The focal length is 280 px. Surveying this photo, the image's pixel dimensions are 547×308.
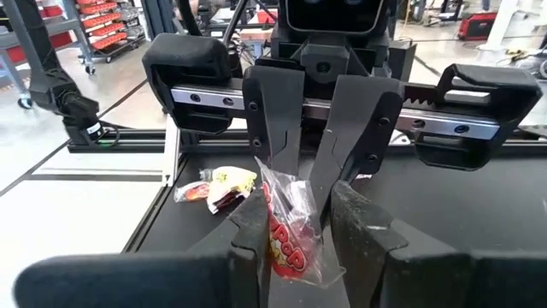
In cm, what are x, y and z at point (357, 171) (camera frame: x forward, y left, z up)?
(13.0, -4.0, -0.9)

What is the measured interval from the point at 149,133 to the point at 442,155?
61.6 cm

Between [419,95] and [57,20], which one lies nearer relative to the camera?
[419,95]

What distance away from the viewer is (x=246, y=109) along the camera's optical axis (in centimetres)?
13.9

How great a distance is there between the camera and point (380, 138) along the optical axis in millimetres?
126

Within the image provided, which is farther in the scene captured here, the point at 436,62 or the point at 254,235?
the point at 436,62

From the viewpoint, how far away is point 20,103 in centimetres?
297.7

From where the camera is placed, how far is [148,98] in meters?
3.02

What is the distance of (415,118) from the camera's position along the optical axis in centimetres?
13.8

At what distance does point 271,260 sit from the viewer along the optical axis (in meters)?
0.09

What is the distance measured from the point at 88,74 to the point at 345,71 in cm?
461.3

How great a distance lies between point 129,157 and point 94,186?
0.10 m

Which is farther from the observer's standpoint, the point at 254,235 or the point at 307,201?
the point at 307,201

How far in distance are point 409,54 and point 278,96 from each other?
2.60 m

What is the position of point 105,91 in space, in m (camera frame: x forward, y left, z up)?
(3.234, 1.953, 0.707)

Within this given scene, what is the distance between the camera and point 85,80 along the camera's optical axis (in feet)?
11.87

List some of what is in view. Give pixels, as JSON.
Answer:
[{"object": "clear wrapper", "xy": [286, 231]}]

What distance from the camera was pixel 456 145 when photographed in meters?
0.16
